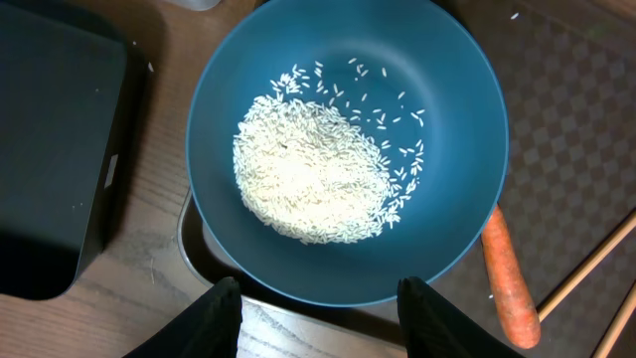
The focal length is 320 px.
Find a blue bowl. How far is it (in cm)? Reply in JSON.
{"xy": [402, 36], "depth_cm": 21.4}
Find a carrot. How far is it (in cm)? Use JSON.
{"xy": [513, 299], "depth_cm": 25.1}
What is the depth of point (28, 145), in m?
0.229
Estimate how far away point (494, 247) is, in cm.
25.1
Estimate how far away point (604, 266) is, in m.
0.280
